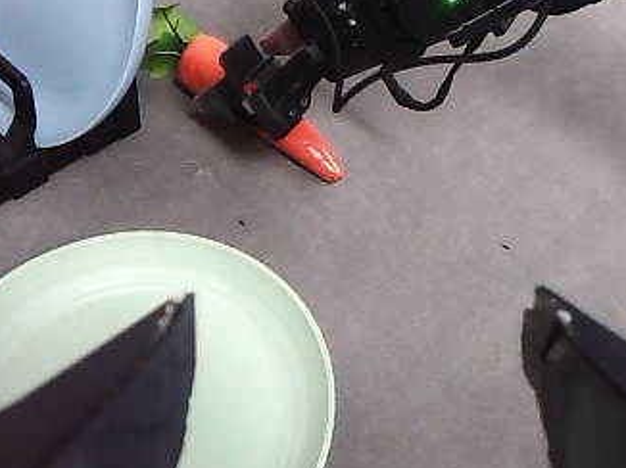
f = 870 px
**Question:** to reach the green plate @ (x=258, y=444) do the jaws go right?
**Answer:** no

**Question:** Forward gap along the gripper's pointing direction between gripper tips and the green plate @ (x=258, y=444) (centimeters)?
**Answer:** 25.0

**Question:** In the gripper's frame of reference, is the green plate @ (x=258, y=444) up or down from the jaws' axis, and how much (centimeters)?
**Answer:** 22.2 down

